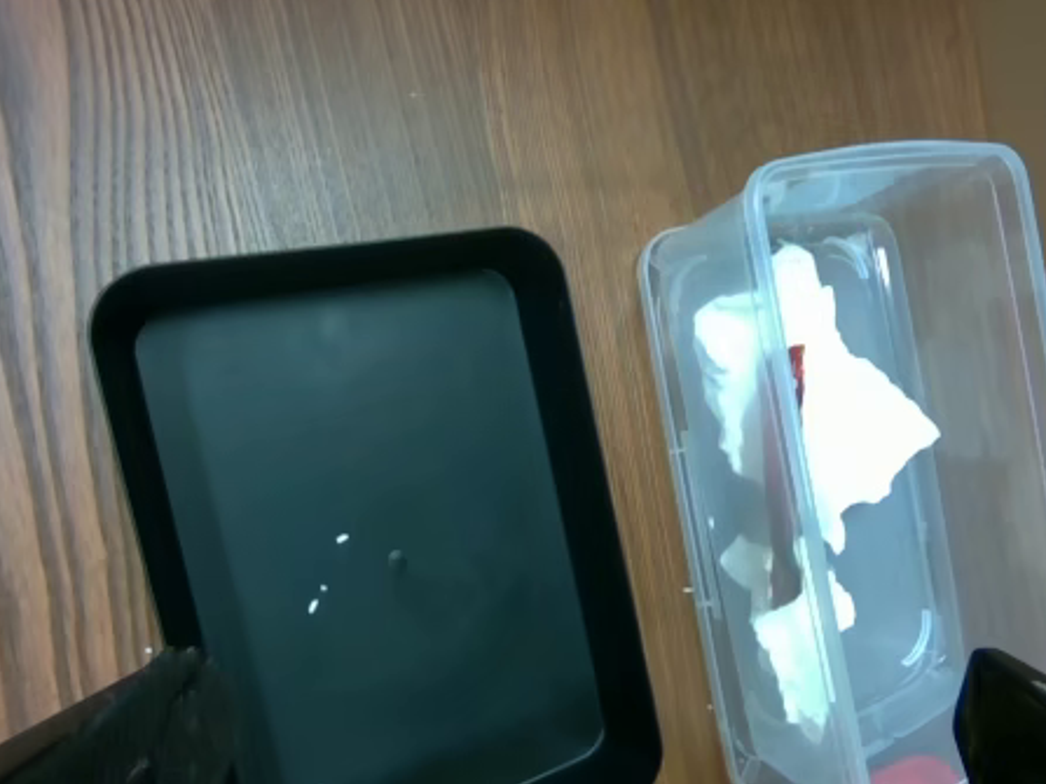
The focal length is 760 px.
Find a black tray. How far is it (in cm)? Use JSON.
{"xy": [347, 392], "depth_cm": 34.0}
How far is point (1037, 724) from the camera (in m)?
0.08
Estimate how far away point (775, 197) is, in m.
0.35
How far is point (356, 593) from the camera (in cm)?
33.8
